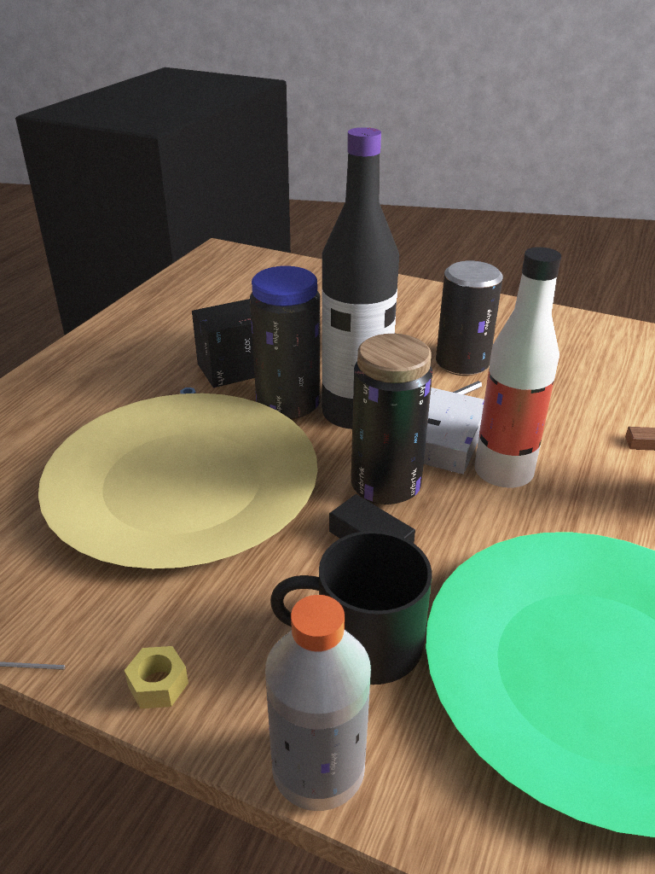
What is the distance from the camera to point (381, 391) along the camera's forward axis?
657mm

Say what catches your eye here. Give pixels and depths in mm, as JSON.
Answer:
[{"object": "can", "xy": [468, 317], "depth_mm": 874}, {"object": "nut", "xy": [159, 689], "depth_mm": 548}]

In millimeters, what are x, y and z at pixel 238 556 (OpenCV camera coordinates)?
(-79, 106, 682)

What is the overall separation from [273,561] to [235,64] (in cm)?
331.5

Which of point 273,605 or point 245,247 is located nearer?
point 273,605

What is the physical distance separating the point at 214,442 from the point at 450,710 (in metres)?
0.390

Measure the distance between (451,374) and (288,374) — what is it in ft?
0.737

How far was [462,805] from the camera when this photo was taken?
0.502 meters

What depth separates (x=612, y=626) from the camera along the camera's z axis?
615 mm

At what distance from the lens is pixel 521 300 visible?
663mm

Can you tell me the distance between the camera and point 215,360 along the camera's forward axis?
2.890ft

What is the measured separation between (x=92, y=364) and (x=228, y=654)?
481 mm

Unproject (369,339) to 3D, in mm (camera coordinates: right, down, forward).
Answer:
(38, -87, 685)

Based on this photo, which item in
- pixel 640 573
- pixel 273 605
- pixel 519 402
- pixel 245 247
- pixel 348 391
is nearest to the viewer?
pixel 273 605

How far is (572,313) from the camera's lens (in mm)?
1055

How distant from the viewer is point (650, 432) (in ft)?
2.652

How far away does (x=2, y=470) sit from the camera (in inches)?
30.59
